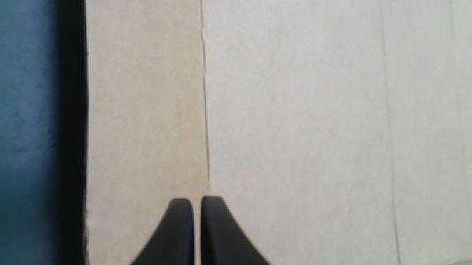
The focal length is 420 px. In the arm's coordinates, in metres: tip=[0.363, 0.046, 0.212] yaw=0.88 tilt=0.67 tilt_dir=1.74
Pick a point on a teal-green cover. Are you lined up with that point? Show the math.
Teal-green cover: pixel (3, 67)
Where the gripper would land if lowered straight down: (86, 203)
Offset right in the image ~ -0.043 m
Offset up in the image ~ 0.074 m
Image right, in the arm's axes = (cos(yaw), sin(yaw)) = (cos(0.88), sin(0.88)) = (0.637, 0.771)
Image up, in the arm's axes = (-sin(yaw), cos(yaw)) = (-0.771, 0.637)
Move = offset right * image right + offset up * image up = -0.043 * (0.637, 0.771) + 0.074 * (-0.771, 0.637) = (-0.084, 0.014) m
Target = tip + move = (0.363, 0.046) + (-0.084, 0.014) = (0.279, 0.060) m
Length of the move = sqrt((-0.084)**2 + 0.014**2) = 0.085 m
Lined up (within 0.02 m)? 0.085 >= 0.02, so no
